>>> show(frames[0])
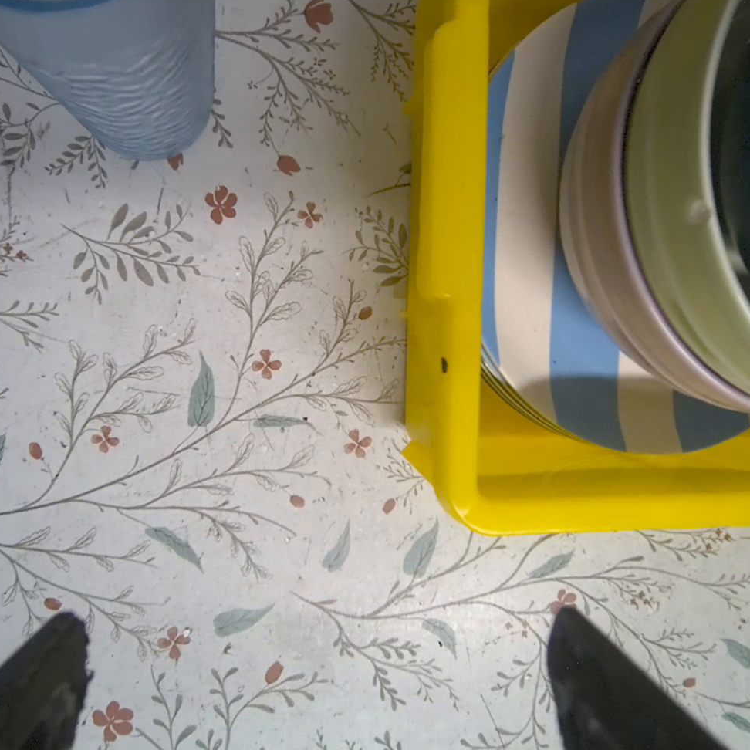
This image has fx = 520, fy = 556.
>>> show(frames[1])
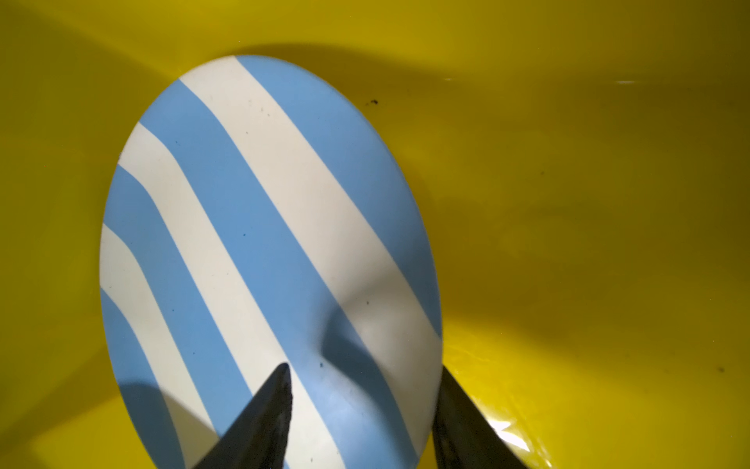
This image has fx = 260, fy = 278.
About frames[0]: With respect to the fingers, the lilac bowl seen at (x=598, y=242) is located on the right.
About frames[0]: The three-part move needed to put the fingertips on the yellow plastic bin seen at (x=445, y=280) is 48 mm right, 25 mm up and 108 mm forward.
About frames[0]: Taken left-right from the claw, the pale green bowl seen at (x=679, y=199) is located 104 mm right.
